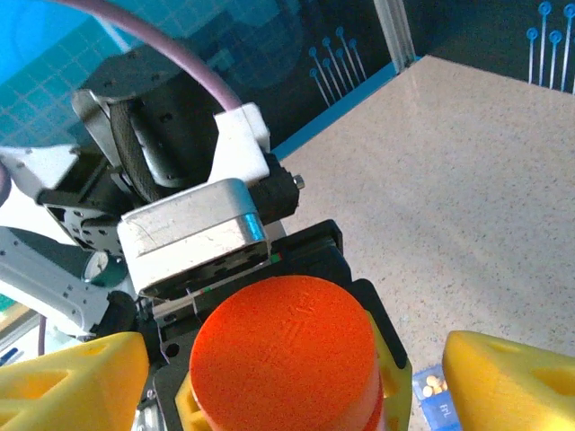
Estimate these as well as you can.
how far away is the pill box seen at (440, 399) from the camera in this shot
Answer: 35.3cm
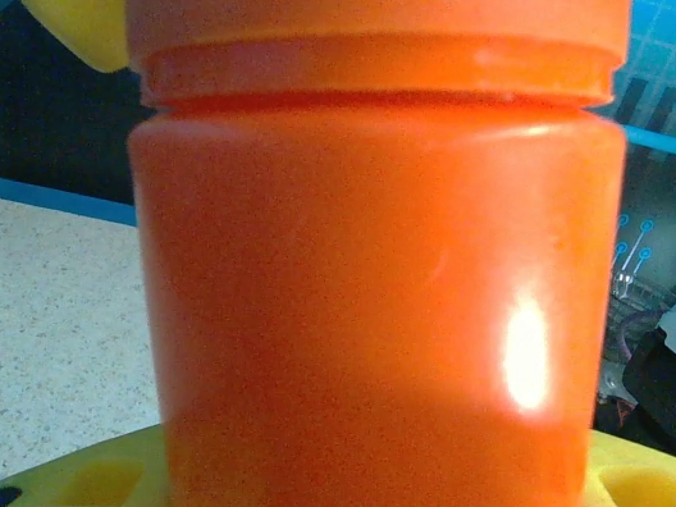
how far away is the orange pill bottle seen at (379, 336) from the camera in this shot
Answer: 4.7cm
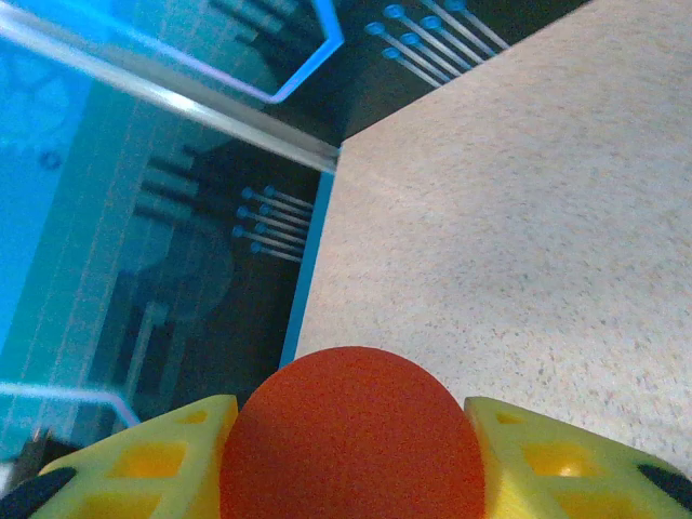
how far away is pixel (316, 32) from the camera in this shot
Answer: 52.7cm
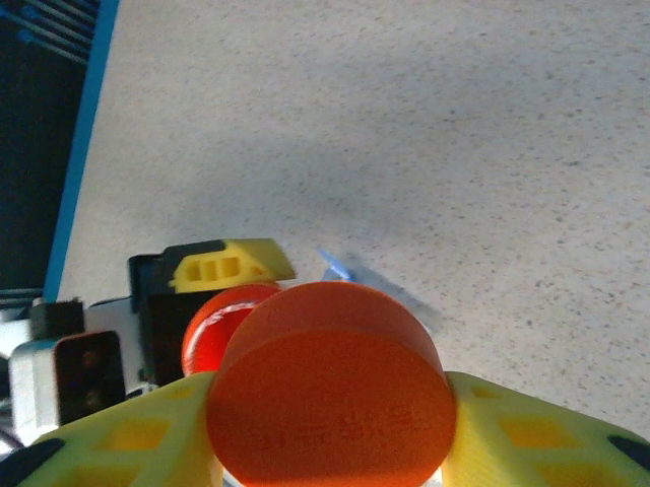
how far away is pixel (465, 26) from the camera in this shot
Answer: 35.3cm
